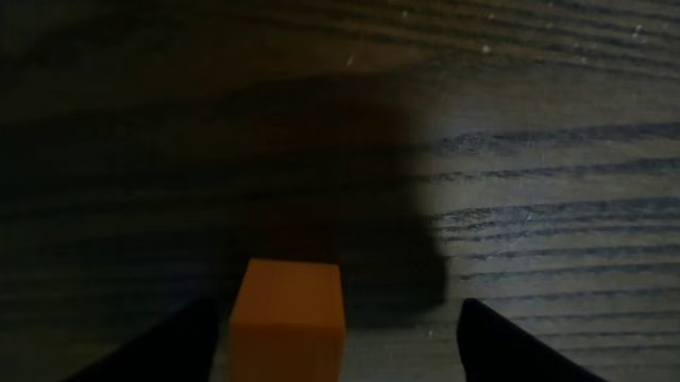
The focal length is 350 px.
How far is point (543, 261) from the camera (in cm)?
10.2
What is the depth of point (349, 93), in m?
0.084
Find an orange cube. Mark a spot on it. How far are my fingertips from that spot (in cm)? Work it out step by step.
Where the fingertips would meet: pixel (333, 319), depth ≈ 9.6 cm
Orange cube: pixel (287, 323), depth ≈ 7.2 cm
Forward = object depth - fingertip depth = 7.2 - 9.6 = -2.4 cm
Right of the fingertips ≈ -1.0 cm
Down from the fingertips ≈ -0.8 cm
Straight-line distance = √(forward² + right² + down²) = √((-2.4)² + (-1.0)² + (-0.8)²) = 2.7 cm
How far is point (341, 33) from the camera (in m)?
0.080
